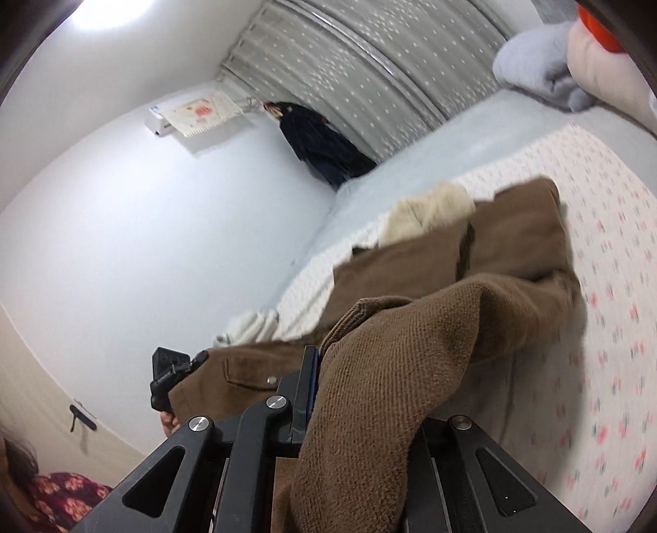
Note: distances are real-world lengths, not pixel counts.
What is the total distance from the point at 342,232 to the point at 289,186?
1385 mm

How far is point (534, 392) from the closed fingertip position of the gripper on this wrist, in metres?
0.184

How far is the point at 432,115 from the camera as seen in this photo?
1.754m

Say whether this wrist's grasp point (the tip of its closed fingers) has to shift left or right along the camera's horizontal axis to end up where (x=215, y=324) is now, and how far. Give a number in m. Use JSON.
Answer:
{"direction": "left", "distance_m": 0.756}

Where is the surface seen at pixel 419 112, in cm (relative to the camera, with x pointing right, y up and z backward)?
(78.9, 156.0, -178.8)

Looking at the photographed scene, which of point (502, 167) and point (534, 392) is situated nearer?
point (534, 392)

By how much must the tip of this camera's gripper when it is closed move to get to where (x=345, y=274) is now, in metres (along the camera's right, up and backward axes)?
(0.034, 0.066, -0.496)

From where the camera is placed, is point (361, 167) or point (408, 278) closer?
point (408, 278)

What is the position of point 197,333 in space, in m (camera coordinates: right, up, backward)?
(-0.850, -0.304, -1.446)

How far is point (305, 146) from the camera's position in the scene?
2.211 metres

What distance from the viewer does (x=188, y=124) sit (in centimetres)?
161.0

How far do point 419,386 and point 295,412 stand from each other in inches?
1.50

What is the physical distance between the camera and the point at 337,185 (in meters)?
2.475

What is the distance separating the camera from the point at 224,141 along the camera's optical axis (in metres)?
1.959

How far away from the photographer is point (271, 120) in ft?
7.779

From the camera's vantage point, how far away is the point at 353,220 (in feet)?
3.571

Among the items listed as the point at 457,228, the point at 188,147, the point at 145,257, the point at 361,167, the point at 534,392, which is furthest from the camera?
the point at 361,167

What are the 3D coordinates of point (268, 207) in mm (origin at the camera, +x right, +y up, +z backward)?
(-522, 664, -2026)

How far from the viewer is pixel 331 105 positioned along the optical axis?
2059 mm

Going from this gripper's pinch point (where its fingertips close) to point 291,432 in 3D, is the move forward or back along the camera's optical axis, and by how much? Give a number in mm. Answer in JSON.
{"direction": "back", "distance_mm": 64}

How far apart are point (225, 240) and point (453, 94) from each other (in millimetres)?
2255

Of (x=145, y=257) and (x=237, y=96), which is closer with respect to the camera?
(x=145, y=257)

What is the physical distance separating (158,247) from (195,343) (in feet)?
2.301

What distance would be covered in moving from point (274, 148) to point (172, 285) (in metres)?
1.690

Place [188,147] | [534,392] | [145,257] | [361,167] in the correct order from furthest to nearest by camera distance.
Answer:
[361,167] → [188,147] → [145,257] → [534,392]

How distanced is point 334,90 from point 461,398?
263.5 centimetres

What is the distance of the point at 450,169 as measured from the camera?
0.699 meters
